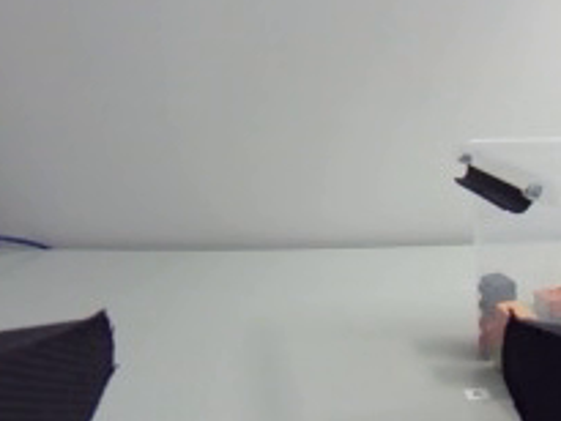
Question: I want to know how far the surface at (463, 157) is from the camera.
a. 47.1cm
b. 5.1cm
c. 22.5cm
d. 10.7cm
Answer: a

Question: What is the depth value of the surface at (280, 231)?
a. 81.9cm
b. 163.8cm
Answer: a

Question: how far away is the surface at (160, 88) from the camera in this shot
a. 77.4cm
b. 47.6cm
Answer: a

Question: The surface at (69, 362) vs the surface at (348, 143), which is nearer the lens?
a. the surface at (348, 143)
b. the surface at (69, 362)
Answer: b

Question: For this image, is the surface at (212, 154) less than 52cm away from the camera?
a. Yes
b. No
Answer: b

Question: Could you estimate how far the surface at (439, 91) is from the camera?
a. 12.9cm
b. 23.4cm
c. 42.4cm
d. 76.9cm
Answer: d

